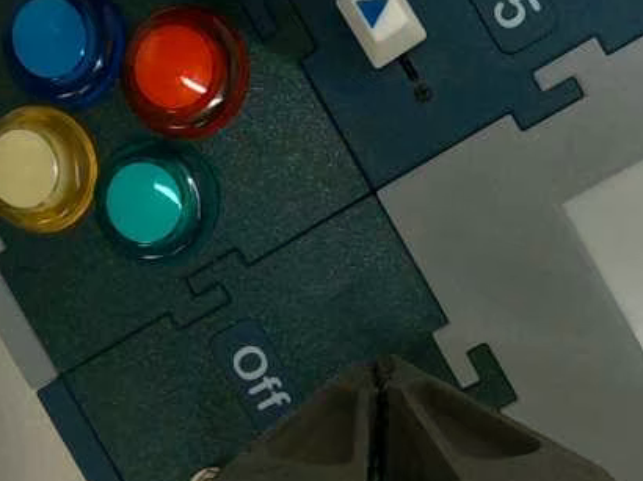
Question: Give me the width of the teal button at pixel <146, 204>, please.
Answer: 20 millimetres

